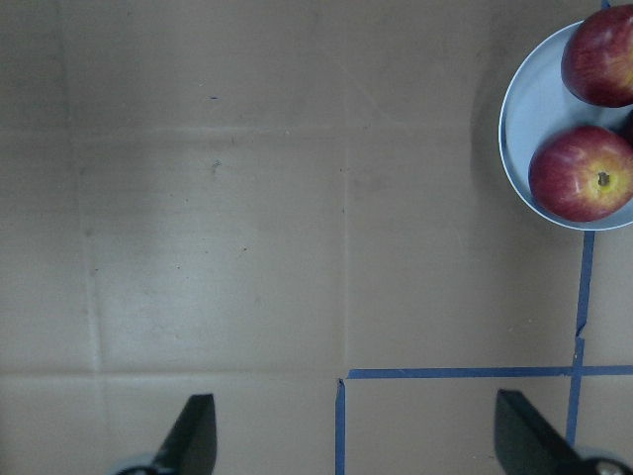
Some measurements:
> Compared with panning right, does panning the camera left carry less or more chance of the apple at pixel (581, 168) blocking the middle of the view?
less
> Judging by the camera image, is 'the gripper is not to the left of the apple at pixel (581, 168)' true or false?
false
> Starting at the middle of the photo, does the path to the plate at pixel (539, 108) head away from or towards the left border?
away from
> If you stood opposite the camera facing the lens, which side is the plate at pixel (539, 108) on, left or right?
left
